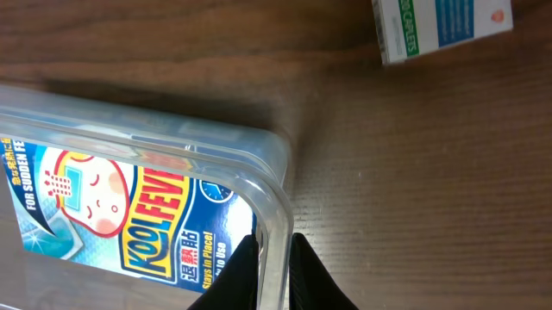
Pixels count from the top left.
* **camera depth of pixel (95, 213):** 181 millimetres
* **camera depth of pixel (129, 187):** 168 millimetres
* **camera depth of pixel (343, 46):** 155 millimetres
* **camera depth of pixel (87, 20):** 179 millimetres
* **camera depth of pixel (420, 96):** 154 millimetres
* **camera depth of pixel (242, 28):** 162 millimetres
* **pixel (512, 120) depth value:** 149 millimetres
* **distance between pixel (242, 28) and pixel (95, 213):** 150 millimetres
